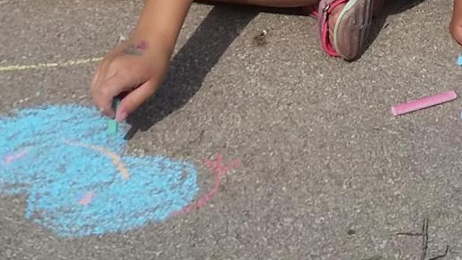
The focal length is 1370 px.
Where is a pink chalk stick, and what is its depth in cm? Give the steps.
Pixel: (423, 103)
Endpoints: (391, 112), (456, 94)
Apparent size = sqrt((456 - 391)^2 + (112 - 94)^2) = 67 px
True size: about 9.4 cm
Distance from the camera = focal length * true size / apparent size = 1370 * 9.4 / 67 = 192.2 cm
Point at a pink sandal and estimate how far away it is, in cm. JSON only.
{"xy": [347, 22], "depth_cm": 193.9}
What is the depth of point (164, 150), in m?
1.82
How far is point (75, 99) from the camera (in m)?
1.89
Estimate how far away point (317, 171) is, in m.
1.81
